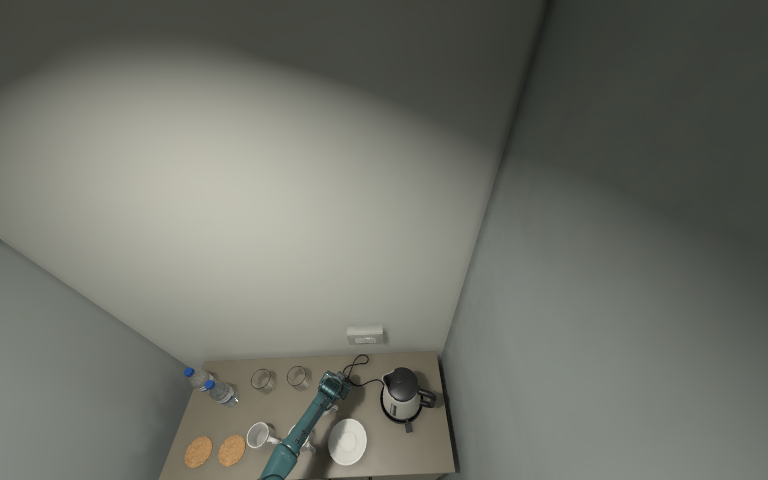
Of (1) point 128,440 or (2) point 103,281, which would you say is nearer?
(2) point 103,281

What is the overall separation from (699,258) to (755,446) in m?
0.140

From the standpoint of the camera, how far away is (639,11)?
28.7 centimetres

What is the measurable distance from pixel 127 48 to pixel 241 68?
173mm

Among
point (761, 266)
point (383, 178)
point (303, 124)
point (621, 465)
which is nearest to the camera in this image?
point (761, 266)

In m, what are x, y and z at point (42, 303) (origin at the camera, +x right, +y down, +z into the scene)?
(-1.008, 0.187, 0.844)

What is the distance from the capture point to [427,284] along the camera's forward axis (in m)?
0.980

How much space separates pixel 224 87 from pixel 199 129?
0.359ft

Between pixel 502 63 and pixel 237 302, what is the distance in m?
1.044

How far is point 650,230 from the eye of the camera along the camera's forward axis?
285 mm

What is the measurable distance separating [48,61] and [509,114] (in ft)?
2.633

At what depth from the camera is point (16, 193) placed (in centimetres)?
65.4

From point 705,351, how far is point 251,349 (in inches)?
57.18

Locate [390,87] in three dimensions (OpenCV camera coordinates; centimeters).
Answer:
(1.2, -27.5, 51.6)

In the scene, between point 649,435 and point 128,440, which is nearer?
point 649,435

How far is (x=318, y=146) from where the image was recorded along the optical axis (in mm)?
595

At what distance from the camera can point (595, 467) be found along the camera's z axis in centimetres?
37.8

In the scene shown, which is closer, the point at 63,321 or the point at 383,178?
the point at 383,178

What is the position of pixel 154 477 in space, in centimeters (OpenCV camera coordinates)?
(-97.2, 100.6, 121.1)

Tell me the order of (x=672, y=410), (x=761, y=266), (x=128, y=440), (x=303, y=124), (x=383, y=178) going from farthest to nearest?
(x=128, y=440) > (x=383, y=178) > (x=303, y=124) > (x=672, y=410) > (x=761, y=266)

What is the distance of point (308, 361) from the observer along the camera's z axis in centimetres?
133.8

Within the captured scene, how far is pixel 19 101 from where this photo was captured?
1.680 feet

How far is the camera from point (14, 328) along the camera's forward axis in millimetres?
778
